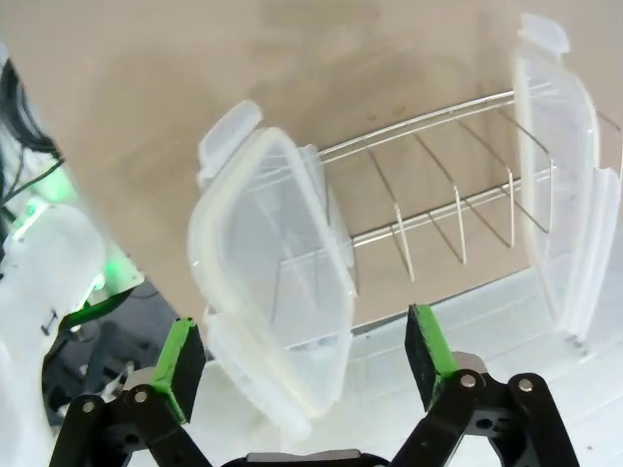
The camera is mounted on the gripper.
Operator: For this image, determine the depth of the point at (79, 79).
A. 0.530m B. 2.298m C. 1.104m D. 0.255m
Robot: D.
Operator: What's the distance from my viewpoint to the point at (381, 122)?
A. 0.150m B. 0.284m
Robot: B.
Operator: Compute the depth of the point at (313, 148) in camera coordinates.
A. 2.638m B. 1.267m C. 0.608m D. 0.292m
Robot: D.
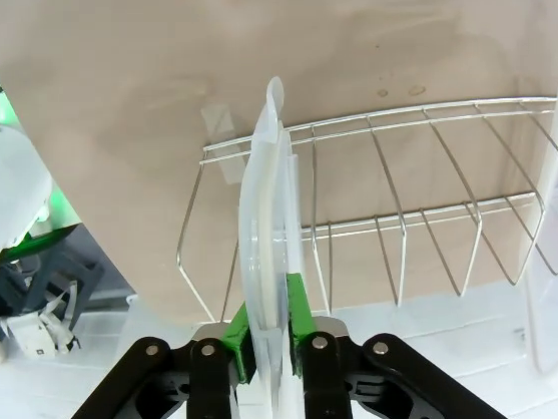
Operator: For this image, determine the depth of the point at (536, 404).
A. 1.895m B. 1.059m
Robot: B.
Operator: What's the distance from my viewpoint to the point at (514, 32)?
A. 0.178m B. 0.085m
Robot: A.
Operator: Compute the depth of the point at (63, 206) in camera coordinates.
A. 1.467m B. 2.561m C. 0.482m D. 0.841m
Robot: C.
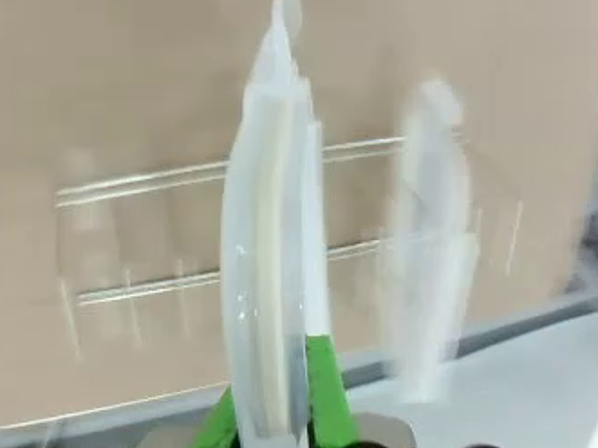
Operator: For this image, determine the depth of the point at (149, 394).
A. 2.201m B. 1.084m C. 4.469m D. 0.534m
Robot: D.
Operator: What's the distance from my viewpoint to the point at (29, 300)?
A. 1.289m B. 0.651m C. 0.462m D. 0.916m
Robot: C.
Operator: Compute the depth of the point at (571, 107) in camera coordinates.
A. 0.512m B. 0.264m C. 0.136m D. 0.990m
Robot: A.
